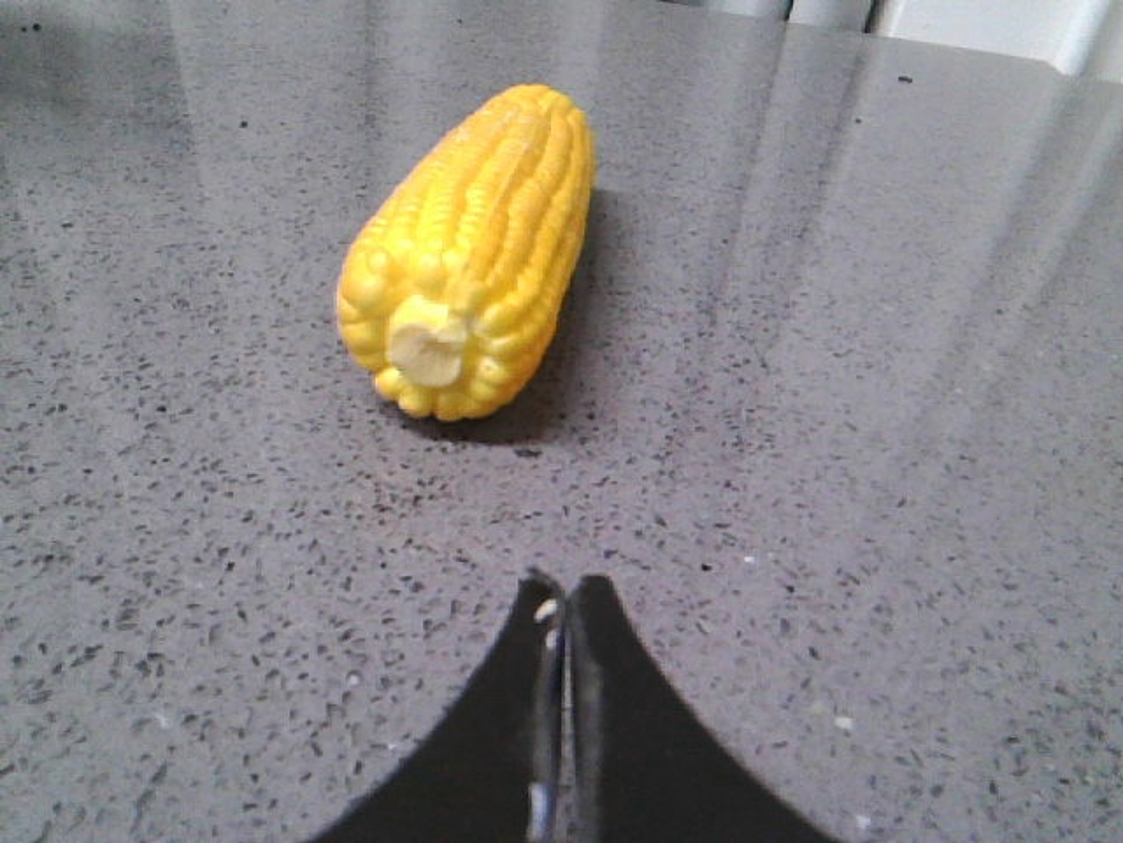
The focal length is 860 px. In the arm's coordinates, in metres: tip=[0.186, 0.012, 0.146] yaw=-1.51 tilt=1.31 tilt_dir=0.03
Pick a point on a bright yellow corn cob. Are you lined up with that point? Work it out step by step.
Bright yellow corn cob: pixel (453, 280)
Spot straight below the gripper: (551, 792)
Gap right in the image ≈ -0.024 m
Gap up in the image ≈ 0.087 m
Image right, in the arm's axes = (cos(yaw), sin(yaw)) = (cos(-1.51), sin(-1.51)) = (0.061, -0.998)
Image up, in the arm's axes = (-sin(yaw), cos(yaw)) = (0.998, 0.061)
Move = gap right × image right + gap up × image up = -0.024 × (0.061, -0.998) + 0.087 × (0.998, 0.061) = (0.085, 0.029) m
Goal = tip + move = (0.186, 0.012) + (0.085, 0.029) = (0.271, 0.041) m
Distance to move = √(0.085² + 0.029²) = 0.090 m
Lined up (within 0.02 m)? 0.090 ≥ 0.02, so no
